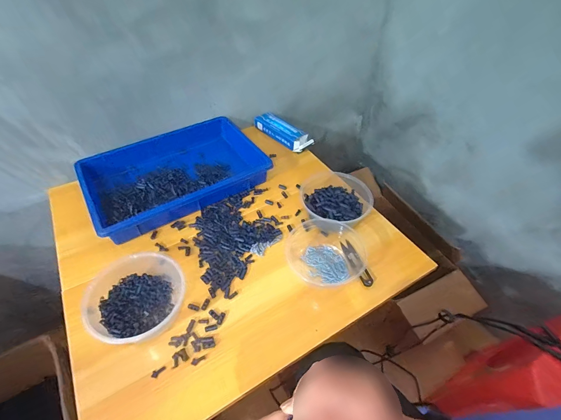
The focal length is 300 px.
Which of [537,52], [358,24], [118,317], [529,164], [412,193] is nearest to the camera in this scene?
[118,317]

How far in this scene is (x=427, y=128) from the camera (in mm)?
914

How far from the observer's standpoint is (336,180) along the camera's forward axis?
699mm

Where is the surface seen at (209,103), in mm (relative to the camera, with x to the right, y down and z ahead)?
(-180, -272, 770)

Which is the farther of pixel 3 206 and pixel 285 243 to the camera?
pixel 3 206

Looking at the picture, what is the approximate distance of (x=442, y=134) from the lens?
883mm

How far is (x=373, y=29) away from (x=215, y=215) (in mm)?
713

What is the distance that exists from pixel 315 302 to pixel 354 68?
0.751 meters

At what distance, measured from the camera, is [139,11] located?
57.7cm

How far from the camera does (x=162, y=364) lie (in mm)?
441

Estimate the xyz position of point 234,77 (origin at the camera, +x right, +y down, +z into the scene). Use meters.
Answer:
(-0.119, -0.343, 0.777)

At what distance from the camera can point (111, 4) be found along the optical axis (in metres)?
0.550

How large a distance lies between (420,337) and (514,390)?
285 mm

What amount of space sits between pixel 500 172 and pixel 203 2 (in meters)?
0.831

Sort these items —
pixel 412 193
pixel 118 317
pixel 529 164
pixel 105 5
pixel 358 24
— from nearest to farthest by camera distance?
pixel 118 317 < pixel 105 5 < pixel 529 164 < pixel 358 24 < pixel 412 193

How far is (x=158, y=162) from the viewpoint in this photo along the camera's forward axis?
0.736 metres

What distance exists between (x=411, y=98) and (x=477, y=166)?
0.897 ft

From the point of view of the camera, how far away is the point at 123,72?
0.630 m

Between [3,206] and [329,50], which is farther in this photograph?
[329,50]

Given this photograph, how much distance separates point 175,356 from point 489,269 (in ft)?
3.007

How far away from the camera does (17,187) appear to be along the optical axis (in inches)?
26.68

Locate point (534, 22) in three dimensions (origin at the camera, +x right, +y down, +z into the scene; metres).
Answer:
(0.522, -0.385, 0.619)

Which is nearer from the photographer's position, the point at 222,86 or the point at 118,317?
the point at 118,317
